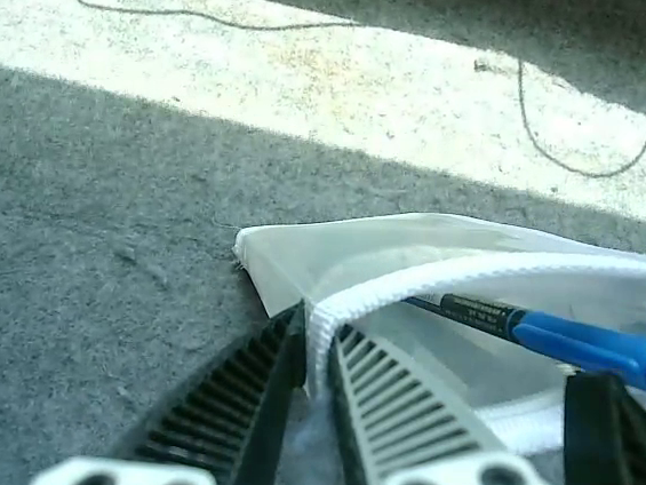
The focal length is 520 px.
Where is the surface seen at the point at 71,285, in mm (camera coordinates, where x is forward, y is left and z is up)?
(300, 145, -25)

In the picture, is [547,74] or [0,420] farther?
[547,74]

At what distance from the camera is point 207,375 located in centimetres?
10.8

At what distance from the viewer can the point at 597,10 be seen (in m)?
0.39

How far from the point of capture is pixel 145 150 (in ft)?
1.06

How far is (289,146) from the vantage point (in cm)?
33.4

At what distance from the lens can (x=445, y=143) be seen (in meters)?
0.35

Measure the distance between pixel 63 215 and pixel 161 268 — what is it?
0.219 feet

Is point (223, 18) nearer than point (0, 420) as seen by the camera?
No

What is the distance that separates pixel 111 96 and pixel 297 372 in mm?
274

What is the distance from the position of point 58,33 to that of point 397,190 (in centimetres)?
24.3

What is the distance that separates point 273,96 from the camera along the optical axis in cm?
34.2

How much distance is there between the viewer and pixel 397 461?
0.277 ft

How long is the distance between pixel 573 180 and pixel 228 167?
23.0 cm

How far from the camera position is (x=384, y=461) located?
0.09m

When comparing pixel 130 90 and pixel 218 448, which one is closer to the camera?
pixel 218 448

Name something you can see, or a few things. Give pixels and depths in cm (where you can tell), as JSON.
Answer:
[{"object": "pouch", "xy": [336, 249]}, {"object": "blue pen", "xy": [553, 339], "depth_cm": 13.6}]

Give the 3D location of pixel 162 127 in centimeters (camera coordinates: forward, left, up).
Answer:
(32.9, 10.2, 7.3)
